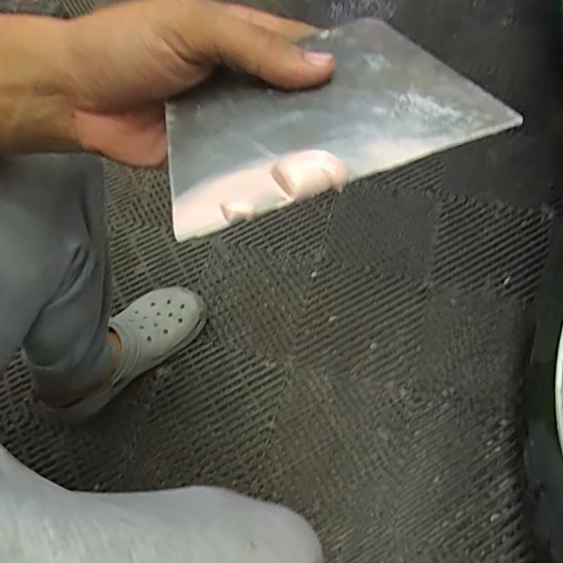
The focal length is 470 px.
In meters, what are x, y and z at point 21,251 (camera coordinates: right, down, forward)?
(-0.196, -0.023, 0.352)

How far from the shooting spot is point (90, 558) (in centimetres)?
36.1

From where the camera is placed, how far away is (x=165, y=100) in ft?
0.720

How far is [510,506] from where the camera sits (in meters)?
0.650

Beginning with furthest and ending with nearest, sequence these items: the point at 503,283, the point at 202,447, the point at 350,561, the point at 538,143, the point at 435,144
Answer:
1. the point at 538,143
2. the point at 503,283
3. the point at 202,447
4. the point at 350,561
5. the point at 435,144

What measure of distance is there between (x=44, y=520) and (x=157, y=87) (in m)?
0.340

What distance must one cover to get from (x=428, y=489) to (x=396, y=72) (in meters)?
0.625

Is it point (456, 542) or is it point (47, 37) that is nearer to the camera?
point (47, 37)

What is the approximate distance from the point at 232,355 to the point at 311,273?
20.6cm

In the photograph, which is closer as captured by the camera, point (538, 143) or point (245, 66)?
point (245, 66)

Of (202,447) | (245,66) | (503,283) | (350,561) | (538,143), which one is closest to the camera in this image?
(245,66)

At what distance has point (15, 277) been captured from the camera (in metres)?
0.365

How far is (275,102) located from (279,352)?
60.7 centimetres

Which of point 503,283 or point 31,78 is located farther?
point 503,283

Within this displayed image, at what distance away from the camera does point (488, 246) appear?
0.881 m

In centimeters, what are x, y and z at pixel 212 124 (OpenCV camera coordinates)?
(-3.1, -7.1, 21.1)

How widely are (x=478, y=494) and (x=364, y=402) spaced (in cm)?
20.0

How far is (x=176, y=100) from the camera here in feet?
0.716

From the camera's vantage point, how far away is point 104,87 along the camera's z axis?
0.697 ft

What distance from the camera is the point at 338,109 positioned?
204 millimetres

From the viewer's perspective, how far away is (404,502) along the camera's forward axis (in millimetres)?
664

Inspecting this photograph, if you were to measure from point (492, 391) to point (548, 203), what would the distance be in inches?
15.91

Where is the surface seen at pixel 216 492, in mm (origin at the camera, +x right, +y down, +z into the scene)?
(-64, 208, 460)
